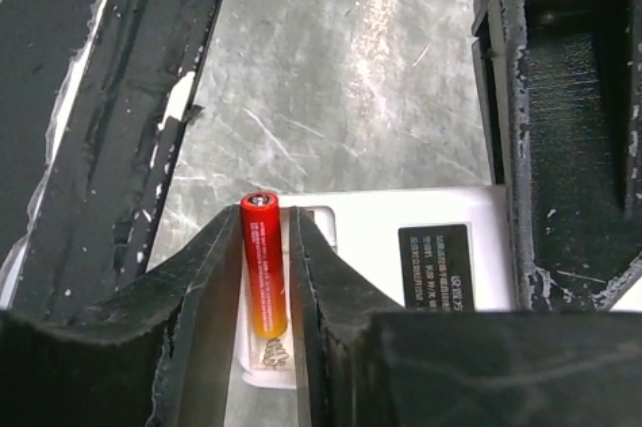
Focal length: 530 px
<question>How far are you from the battery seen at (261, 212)? Measure from the fingertips. In centimeters, please.</question>
<answer>0.7 cm</answer>
